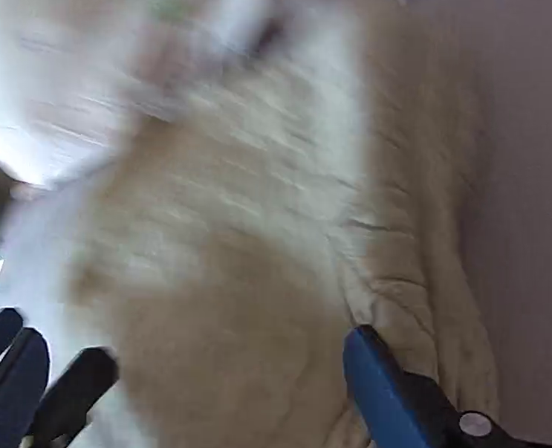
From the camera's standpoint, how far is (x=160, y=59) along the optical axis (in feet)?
0.99

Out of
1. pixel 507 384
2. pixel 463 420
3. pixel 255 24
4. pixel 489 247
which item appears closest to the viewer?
pixel 463 420

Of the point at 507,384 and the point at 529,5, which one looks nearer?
the point at 507,384

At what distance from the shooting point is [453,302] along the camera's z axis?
0.416 ft

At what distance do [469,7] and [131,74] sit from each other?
0.775 ft

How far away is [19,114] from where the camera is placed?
1.167 feet

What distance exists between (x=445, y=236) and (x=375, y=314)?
0.117 feet

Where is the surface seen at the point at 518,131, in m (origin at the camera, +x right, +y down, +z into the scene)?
(0.096, -0.035, 0.158)

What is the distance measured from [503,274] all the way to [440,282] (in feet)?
0.11

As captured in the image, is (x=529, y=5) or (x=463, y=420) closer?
(x=463, y=420)

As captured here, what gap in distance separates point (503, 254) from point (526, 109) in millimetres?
59

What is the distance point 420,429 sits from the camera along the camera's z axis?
0.08 metres

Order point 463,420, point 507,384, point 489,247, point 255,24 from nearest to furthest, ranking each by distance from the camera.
point 463,420 < point 507,384 < point 489,247 < point 255,24

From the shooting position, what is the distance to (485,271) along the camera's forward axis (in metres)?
0.15

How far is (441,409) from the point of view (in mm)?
83

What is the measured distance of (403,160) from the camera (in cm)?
14.1

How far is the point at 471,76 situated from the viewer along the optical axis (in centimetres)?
18.2

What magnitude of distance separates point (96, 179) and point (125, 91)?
12.5 cm

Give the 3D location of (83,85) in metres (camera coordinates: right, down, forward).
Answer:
(-0.147, -0.110, 0.323)

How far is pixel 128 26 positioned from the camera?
0.917 ft

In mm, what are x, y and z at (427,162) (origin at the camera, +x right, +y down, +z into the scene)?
(51, -20, 145)

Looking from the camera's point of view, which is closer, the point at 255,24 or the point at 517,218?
the point at 517,218

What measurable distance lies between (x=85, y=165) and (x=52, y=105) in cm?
8.8
